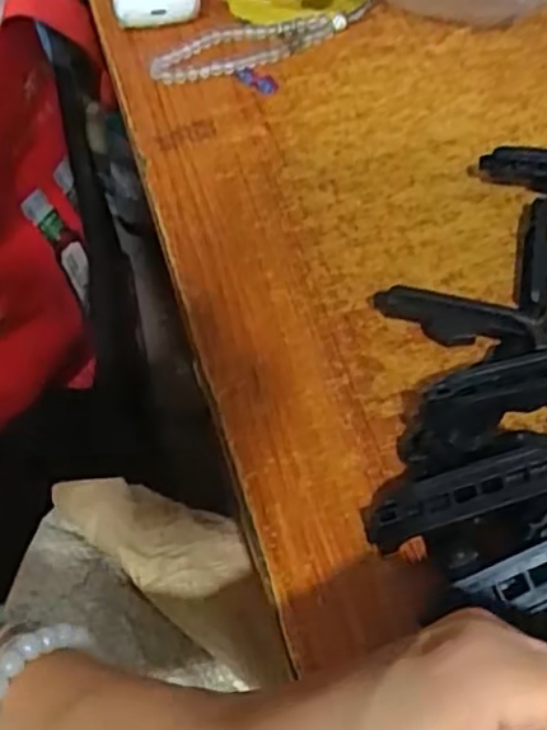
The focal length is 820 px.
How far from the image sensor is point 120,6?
496 mm

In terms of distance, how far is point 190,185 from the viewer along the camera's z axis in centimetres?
41.6

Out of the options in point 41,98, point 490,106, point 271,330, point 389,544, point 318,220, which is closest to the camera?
point 389,544

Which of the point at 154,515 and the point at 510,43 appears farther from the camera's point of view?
the point at 510,43

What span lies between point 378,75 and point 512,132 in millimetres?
85

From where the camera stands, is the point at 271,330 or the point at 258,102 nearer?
the point at 271,330

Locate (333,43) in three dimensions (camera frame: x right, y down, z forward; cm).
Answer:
(3.6, -18.5, 48.6)

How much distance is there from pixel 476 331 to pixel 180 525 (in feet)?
0.53

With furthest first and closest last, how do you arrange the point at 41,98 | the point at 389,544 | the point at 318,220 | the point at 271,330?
the point at 41,98
the point at 318,220
the point at 271,330
the point at 389,544

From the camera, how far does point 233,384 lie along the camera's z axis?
1.123ft

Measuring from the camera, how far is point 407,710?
0.17 m

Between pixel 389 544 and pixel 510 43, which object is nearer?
pixel 389 544

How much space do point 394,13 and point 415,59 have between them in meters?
0.04

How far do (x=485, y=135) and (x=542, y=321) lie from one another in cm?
14.1

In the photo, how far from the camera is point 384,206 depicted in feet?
1.31

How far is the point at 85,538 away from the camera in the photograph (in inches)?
15.03

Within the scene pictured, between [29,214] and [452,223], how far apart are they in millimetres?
379

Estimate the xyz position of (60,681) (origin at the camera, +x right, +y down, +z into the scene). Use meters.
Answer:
(-0.060, 0.090, 0.231)

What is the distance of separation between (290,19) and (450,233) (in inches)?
7.59

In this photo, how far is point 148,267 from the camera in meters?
1.24

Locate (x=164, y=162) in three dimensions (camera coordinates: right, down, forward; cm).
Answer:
(-5.4, -10.2, 42.7)

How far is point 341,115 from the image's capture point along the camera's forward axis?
1.467 feet

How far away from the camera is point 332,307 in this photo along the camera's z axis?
364mm
